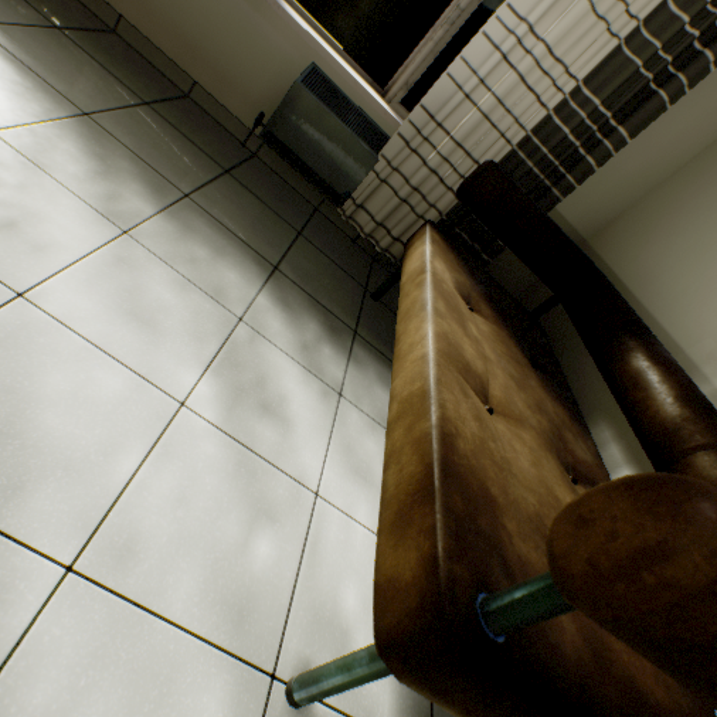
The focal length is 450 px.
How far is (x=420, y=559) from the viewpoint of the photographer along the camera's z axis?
0.84 meters

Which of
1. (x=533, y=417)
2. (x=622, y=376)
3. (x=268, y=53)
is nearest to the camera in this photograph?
(x=533, y=417)

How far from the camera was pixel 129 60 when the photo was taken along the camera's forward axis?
94.3 inches

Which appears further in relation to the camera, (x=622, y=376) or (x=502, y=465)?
(x=622, y=376)

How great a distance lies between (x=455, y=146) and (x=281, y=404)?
5.94 ft

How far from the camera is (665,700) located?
1.02 metres

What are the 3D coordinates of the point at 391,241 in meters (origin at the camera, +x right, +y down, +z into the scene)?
(0.20, -0.74, 2.83)

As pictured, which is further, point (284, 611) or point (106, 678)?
point (284, 611)

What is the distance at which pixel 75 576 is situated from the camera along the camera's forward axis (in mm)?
890

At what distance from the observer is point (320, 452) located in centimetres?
158

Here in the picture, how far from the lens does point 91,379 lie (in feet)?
3.77

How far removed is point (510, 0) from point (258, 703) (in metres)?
2.88

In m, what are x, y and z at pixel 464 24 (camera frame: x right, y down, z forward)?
(0.57, -1.82, 2.41)

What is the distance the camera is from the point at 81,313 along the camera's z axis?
1243 millimetres

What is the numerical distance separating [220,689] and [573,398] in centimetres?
175

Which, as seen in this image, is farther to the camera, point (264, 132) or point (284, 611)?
point (264, 132)

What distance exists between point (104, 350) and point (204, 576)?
647 millimetres

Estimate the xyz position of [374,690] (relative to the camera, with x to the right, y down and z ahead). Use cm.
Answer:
(4, 84, 119)

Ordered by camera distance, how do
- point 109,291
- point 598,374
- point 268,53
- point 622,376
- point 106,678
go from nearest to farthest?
point 106,678, point 109,291, point 622,376, point 598,374, point 268,53

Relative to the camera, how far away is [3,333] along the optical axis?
1.06m

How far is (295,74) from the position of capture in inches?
99.0

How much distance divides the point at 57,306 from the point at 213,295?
560 millimetres

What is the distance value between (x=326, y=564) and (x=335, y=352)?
941 mm
